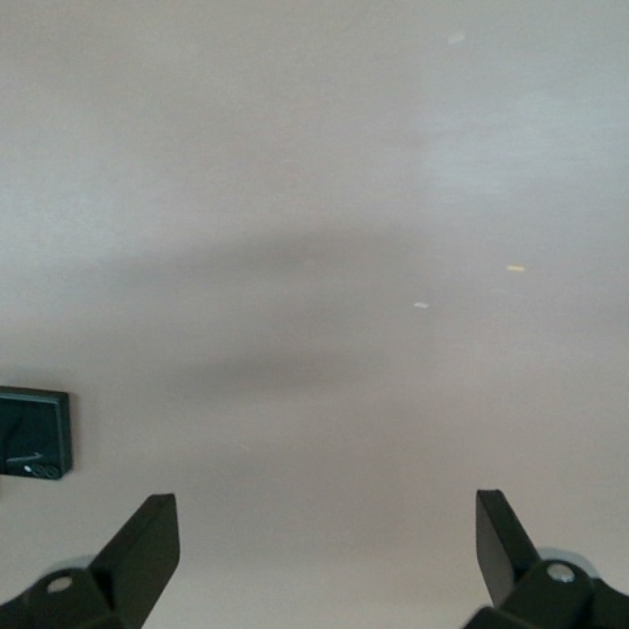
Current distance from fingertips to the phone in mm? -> 437
